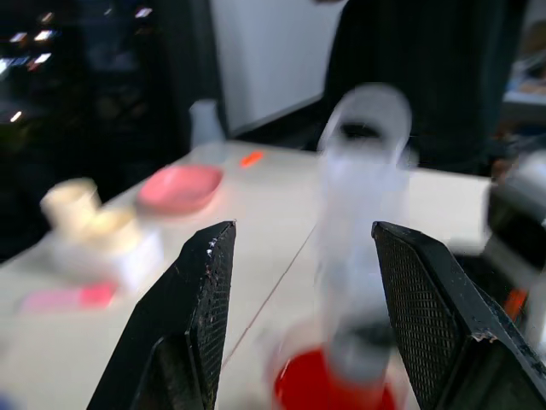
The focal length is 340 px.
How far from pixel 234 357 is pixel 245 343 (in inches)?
0.79

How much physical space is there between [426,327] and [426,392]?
0.042 feet

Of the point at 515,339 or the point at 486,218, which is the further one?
the point at 486,218

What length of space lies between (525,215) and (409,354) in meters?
0.122

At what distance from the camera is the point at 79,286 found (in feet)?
1.471

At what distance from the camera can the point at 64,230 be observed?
44.5cm

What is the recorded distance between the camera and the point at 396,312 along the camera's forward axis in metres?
0.085

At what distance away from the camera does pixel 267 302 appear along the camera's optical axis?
0.411 m

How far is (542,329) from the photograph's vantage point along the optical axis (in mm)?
175

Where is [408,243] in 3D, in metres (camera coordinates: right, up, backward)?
(0.032, -0.009, -0.079)

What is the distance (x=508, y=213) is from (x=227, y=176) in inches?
23.43

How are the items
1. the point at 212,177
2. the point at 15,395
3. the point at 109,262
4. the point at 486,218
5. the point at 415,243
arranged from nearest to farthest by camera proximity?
1. the point at 415,243
2. the point at 486,218
3. the point at 15,395
4. the point at 109,262
5. the point at 212,177

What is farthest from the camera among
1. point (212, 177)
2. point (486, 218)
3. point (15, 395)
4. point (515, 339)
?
point (212, 177)

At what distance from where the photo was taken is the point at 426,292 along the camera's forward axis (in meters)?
0.069

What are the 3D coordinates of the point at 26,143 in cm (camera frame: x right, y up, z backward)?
(-65.7, 17.0, -89.7)

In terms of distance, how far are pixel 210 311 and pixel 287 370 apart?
0.204m

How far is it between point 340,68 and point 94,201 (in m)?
0.633

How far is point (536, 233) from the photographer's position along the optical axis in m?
0.154

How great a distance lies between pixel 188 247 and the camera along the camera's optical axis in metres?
0.079

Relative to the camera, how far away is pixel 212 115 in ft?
2.439

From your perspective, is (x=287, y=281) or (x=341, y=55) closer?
(x=287, y=281)

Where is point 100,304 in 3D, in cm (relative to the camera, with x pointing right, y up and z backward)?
(-21.4, -12.3, -41.9)

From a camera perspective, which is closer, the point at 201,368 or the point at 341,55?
the point at 201,368
